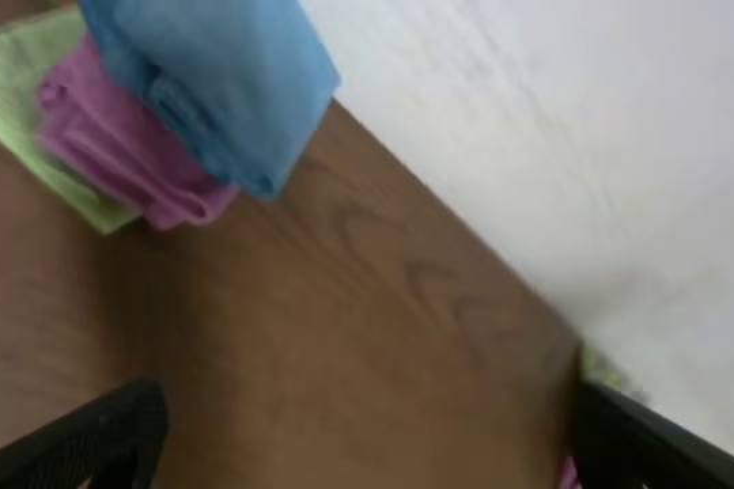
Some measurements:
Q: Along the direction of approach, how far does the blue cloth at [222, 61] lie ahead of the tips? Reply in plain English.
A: Along where the gripper points, the separation between its tips and the blue cloth is 19.3 cm.
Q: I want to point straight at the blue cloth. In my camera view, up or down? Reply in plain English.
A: Pointing the TCP at the blue cloth means moving it in the image up.
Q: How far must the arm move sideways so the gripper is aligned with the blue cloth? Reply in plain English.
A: The side offset from the fingertips to the blue cloth works out to 7.8 cm left.
